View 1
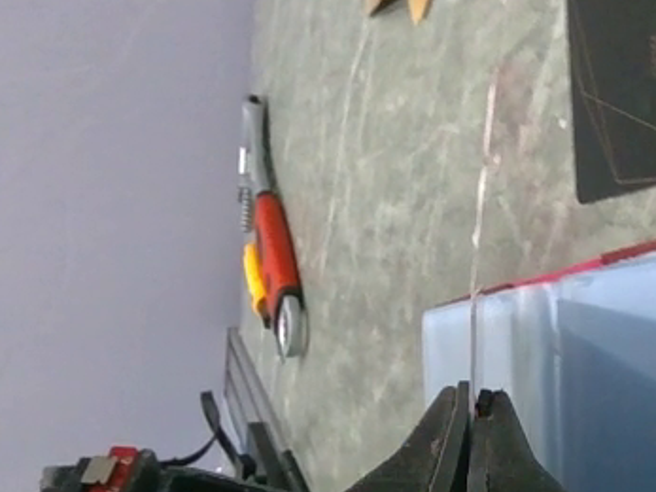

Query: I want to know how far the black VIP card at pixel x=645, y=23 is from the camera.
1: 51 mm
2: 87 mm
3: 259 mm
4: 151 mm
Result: 4
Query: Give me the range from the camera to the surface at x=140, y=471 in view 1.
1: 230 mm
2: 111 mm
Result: 1
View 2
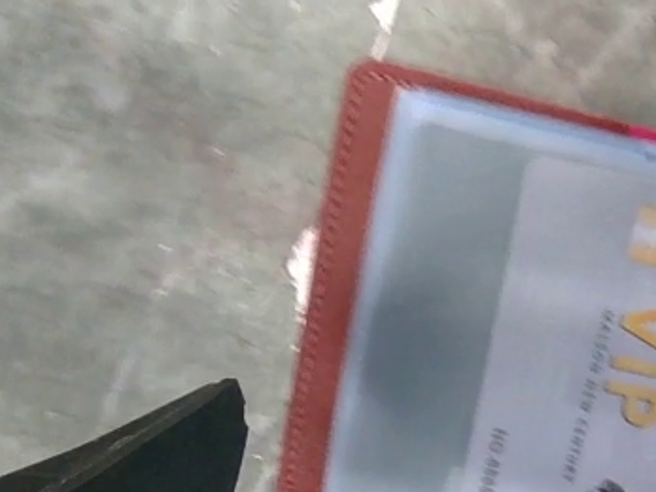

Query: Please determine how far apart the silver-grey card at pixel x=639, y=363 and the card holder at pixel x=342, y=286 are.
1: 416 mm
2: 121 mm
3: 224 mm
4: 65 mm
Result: 4
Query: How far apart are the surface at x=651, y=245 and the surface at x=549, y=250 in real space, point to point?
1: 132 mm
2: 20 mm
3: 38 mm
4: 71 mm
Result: 2
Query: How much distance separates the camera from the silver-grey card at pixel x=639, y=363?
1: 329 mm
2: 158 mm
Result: 2
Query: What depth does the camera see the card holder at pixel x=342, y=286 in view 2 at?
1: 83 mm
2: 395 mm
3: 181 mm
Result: 3
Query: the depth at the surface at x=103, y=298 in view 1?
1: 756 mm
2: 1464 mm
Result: 1
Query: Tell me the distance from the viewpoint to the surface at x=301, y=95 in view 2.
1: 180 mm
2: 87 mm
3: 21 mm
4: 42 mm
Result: 1
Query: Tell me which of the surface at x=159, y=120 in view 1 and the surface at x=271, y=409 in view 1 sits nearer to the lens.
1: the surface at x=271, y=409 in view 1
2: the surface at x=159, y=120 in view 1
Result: 1
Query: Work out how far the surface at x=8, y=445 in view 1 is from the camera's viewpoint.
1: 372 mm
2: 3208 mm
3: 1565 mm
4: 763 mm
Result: 4
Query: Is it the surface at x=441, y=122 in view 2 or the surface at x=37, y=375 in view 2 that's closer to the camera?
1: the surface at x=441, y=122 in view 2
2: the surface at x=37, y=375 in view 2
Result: 1
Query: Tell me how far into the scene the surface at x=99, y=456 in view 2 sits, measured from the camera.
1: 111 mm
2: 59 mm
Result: 1
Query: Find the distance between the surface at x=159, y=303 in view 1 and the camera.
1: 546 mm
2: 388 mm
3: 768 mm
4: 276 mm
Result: 3
